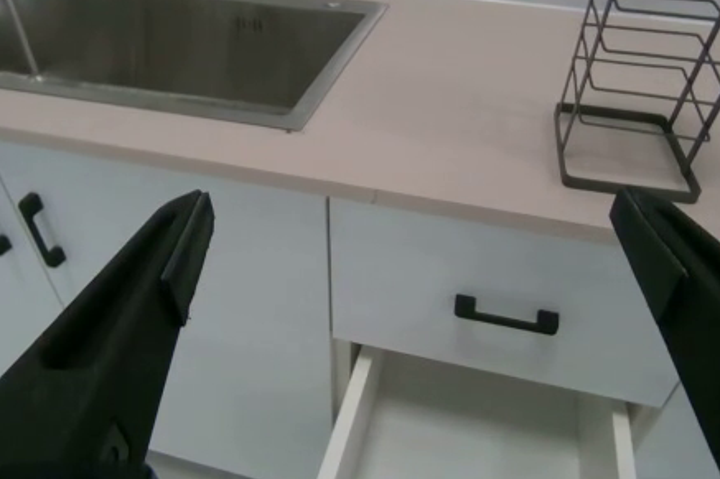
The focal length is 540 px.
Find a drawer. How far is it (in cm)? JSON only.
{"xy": [453, 435], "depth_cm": 73.7}
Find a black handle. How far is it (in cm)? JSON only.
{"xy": [546, 325], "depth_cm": 52.7}
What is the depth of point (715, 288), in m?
0.096
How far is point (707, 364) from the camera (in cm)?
9.7
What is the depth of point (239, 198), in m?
0.531
